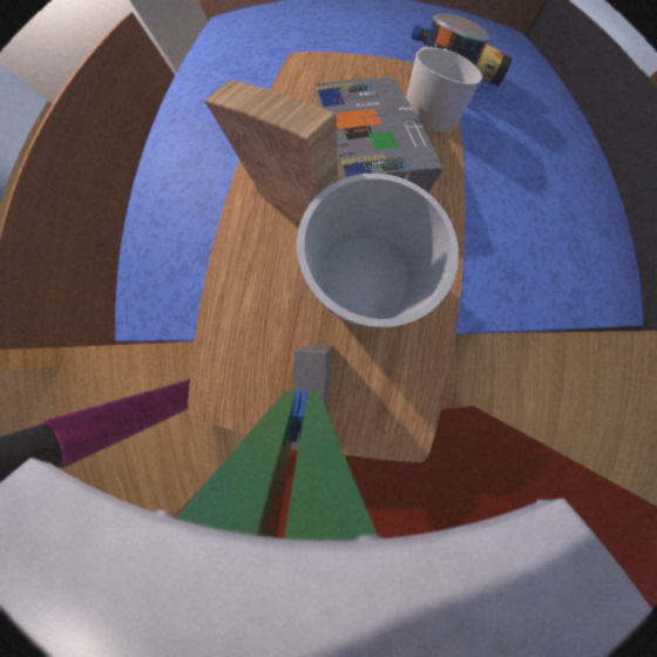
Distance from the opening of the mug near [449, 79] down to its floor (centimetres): 8.0
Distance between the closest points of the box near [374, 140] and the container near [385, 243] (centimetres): 2.5
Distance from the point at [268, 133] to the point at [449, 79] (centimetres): 20.8
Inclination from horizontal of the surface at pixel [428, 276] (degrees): 88
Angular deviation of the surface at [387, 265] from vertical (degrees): 90
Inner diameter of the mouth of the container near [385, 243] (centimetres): 8.8
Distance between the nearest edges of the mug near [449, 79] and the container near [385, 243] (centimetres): 16.5
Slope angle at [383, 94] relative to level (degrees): 0
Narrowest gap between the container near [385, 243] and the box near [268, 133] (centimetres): 0.8
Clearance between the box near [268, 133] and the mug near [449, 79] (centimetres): 17.2
